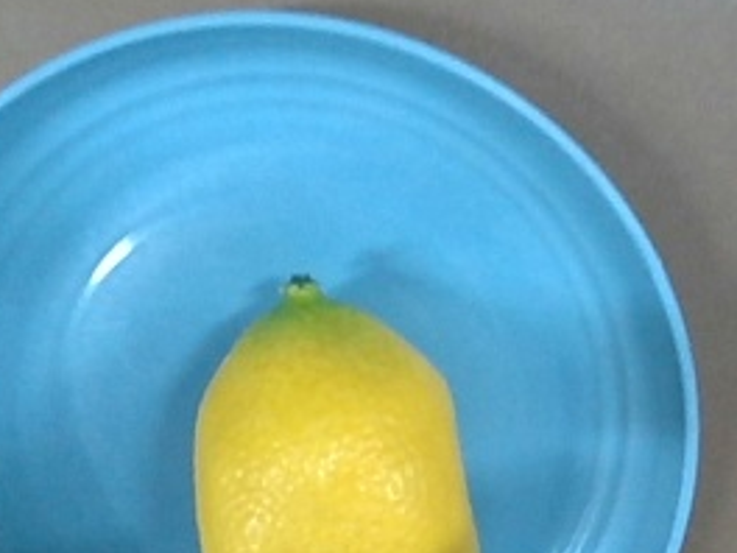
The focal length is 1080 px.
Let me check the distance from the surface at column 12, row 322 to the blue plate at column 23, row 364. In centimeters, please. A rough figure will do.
1 centimetre.
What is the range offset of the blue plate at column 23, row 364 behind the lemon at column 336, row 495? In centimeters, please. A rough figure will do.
5 centimetres.
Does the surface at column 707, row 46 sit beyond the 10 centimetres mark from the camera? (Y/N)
Y.
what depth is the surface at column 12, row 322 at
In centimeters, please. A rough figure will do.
26 centimetres.
